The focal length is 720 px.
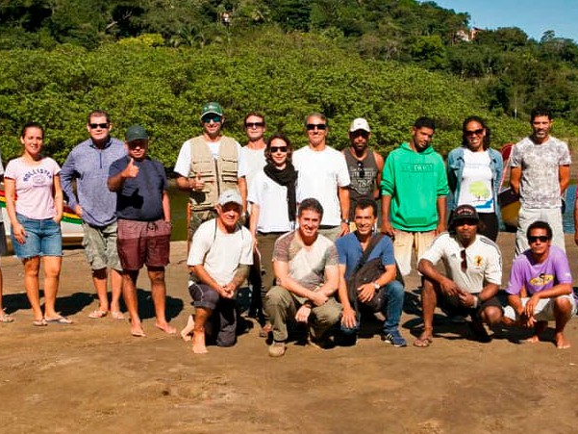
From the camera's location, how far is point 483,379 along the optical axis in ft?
15.8

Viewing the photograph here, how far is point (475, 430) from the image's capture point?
3993mm

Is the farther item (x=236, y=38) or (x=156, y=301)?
(x=236, y=38)

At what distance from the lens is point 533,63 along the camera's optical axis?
3040 inches

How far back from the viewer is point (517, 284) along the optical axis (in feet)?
18.5

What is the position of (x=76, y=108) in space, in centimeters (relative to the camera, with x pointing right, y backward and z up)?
(-894, -3081, 458)

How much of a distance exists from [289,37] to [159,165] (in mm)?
44463

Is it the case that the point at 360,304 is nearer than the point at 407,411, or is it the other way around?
the point at 407,411

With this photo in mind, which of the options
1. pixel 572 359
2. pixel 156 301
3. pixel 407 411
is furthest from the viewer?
pixel 156 301

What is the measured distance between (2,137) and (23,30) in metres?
51.6

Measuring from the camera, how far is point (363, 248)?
18.9 ft

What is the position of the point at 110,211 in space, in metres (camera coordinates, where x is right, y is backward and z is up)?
(-1.59, -6.49, 0.05)

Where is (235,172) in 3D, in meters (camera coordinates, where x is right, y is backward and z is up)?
(-0.49, -6.58, 0.40)

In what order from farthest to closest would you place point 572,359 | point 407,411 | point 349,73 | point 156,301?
point 349,73 > point 156,301 > point 572,359 > point 407,411

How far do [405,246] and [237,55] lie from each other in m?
37.0

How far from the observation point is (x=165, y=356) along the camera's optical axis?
215 inches

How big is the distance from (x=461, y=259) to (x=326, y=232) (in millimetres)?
1147

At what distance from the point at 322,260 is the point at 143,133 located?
1803 millimetres

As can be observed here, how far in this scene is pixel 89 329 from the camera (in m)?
6.47

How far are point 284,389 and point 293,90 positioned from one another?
32.2 meters

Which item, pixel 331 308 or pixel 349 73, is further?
pixel 349 73

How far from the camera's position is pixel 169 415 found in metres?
4.23

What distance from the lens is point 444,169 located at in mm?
6458
